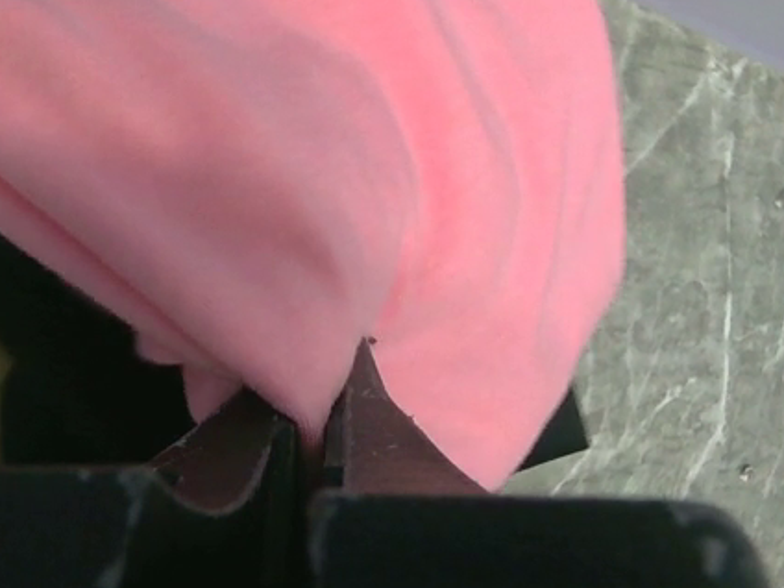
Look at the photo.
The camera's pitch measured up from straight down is 28 deg.
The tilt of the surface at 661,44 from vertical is 90 deg.
